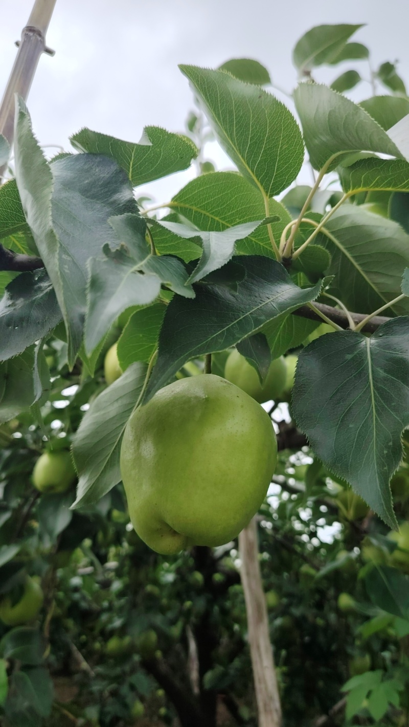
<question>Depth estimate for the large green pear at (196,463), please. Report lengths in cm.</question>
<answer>~33.0 cm</answer>
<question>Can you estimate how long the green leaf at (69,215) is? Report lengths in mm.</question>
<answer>~101 mm</answer>
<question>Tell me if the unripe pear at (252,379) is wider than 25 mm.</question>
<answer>yes</answer>
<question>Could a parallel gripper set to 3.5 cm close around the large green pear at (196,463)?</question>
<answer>no</answer>
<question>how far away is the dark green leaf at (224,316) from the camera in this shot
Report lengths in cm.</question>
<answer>~31.1 cm</answer>
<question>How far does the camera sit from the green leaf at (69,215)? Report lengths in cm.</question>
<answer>~28.0 cm</answer>
